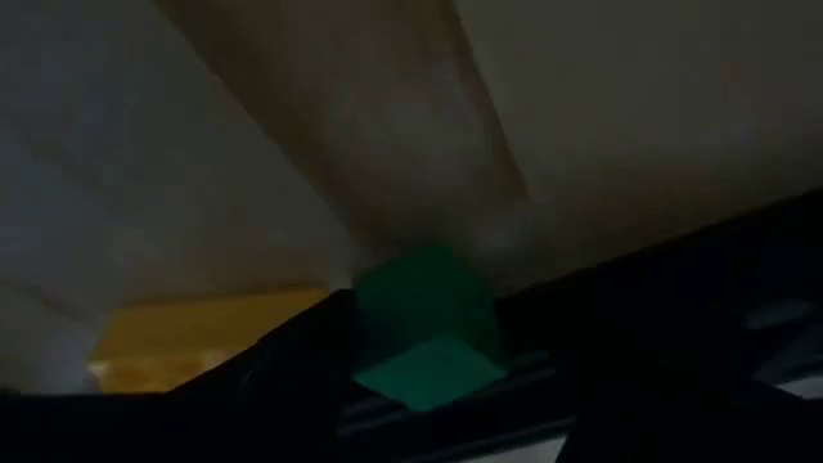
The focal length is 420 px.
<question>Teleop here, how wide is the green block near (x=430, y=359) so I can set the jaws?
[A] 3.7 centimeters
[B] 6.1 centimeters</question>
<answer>A</answer>
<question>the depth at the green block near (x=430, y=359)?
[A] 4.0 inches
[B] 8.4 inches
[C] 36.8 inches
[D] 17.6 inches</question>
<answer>A</answer>
